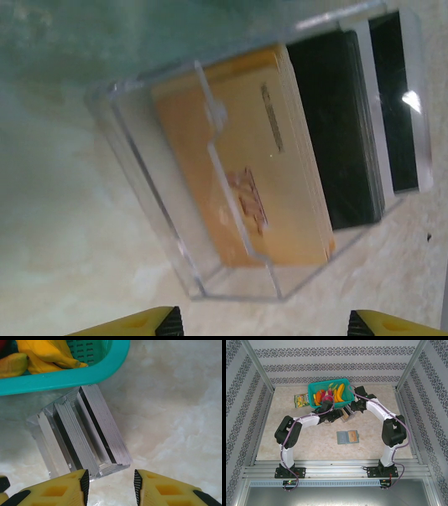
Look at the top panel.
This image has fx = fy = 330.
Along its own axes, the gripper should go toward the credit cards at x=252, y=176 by 0.01 metres left and 0.02 metres up.
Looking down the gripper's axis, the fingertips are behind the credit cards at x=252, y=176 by 0.06 metres.
